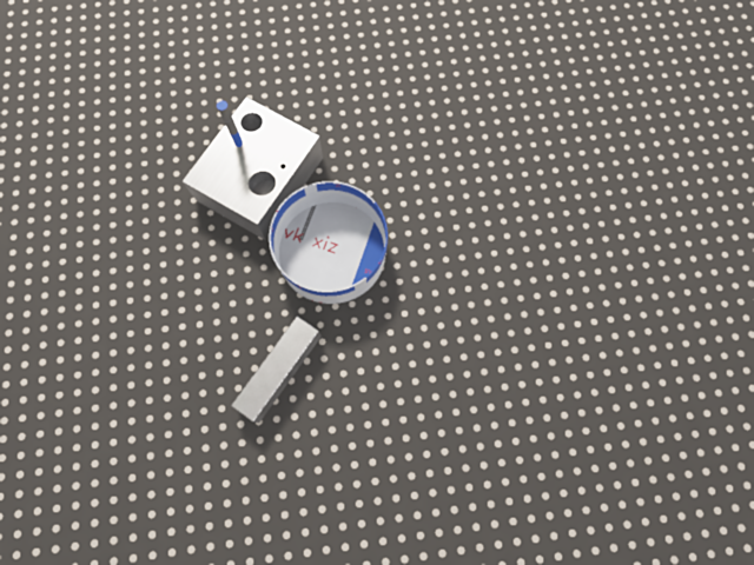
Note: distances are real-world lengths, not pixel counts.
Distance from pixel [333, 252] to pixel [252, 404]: 15.8 cm
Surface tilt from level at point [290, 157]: 1 degree
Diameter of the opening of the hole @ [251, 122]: 2.2 cm
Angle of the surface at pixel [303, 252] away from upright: 90 degrees
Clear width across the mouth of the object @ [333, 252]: 10.2 cm
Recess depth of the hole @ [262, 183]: 1.9 cm
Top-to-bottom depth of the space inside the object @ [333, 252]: 4.1 cm
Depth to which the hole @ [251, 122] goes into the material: 1.8 cm
